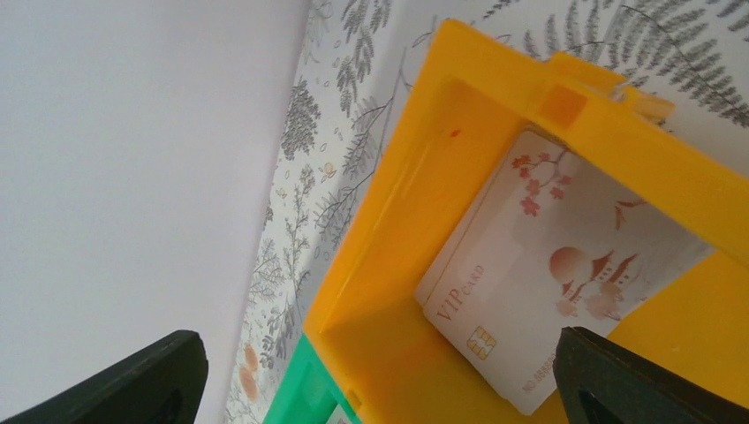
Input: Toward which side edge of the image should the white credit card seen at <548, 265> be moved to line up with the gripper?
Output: left
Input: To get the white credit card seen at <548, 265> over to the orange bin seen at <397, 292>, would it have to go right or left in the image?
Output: left
